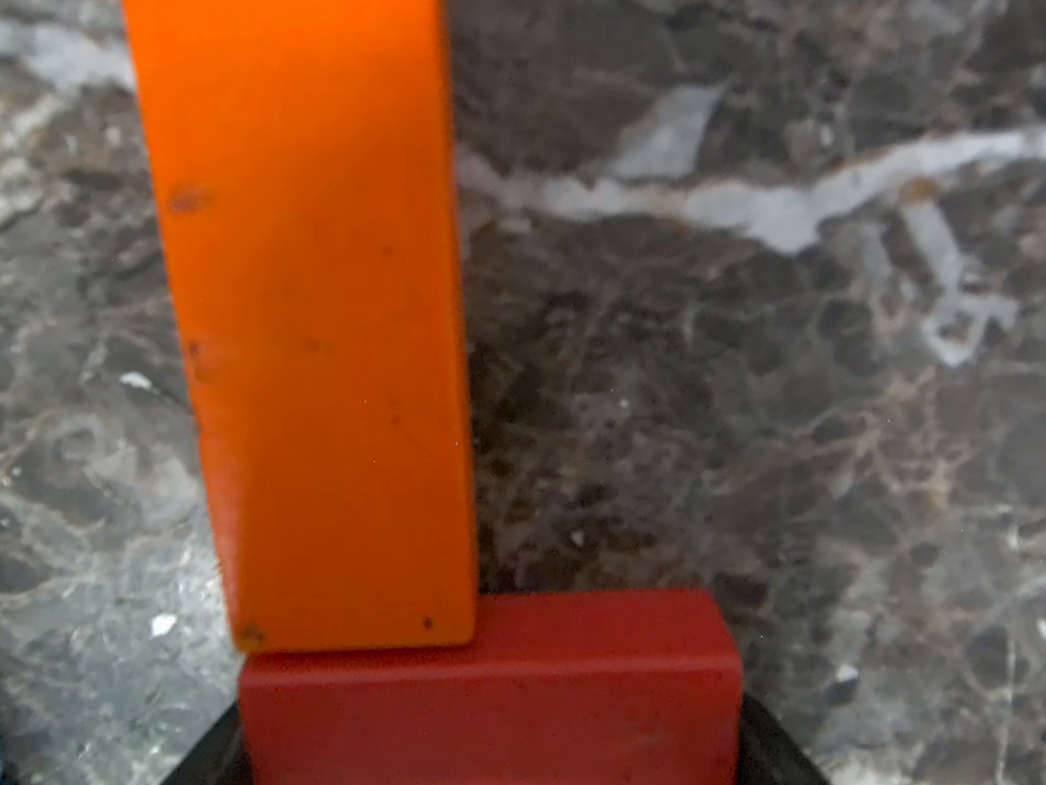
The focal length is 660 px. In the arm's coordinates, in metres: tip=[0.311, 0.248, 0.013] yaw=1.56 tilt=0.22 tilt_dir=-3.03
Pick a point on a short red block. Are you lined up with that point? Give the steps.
Short red block: pixel (547, 745)
Spot straight below the gripper: (494, 715)
Gap right in the picture ≈ 0.007 m
Gap up in the picture ≈ 0.009 m (measured in the arm's xy plane; from this camera angle, the point appears below the landing spot)
Picture right, in the arm's axes = (cos(yaw), sin(yaw)) = (cos(1.56), sin(1.56)) = (0.011, 1.000)
Picture up, in the arm's axes = (-sin(yaw), cos(yaw)) = (-1.000, 0.011)
Move = gap right × picture right + gap up × picture up = 0.007 × (0.011, 1.000) + 0.009 × (-1.000, 0.011) = (-0.009, 0.007) m
New position = tip + move = (0.311, 0.248) + (-0.009, 0.007) = (0.302, 0.255) m
Distance to move = √((-0.009)² + 0.007²) = 0.011 m
Lined up (within 0.02 m)? 0.011 < 0.02, so yes
